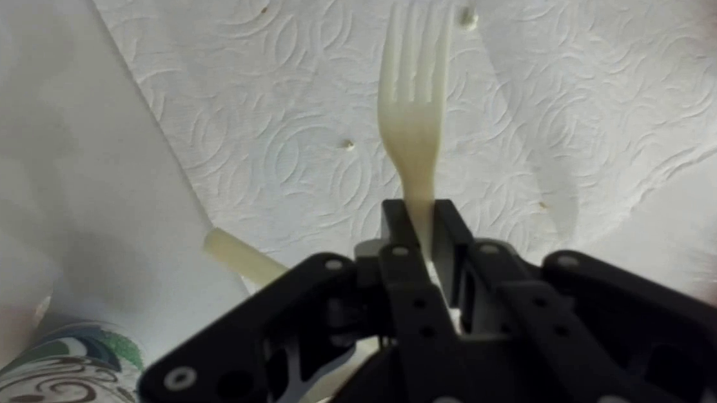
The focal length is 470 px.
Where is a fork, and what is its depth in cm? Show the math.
Pixel: (410, 86)
Opposite edges: (379, 128), (440, 133)
Size in the image = sqrt((440 - 379)^2 + (133 - 128)^2) = 61 px
True size ≈ 2.2 cm
Depth = focal length * true size / size in the image = 470 * 2.2 / 61 = 17.0 cm
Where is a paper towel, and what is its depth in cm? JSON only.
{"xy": [593, 104], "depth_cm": 29.1}
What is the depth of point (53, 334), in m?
0.213
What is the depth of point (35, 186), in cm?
21.2
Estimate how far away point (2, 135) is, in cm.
20.6
